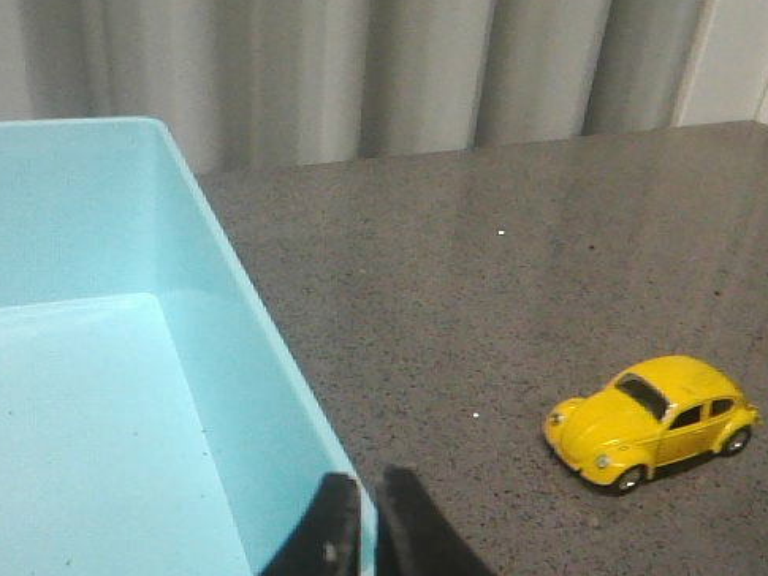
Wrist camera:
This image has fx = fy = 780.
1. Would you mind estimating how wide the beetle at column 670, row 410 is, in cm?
4.6
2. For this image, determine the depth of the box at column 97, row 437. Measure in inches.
13.5
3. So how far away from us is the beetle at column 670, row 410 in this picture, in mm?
343
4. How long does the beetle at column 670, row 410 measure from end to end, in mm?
87
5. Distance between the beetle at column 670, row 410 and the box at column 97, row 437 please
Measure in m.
0.250
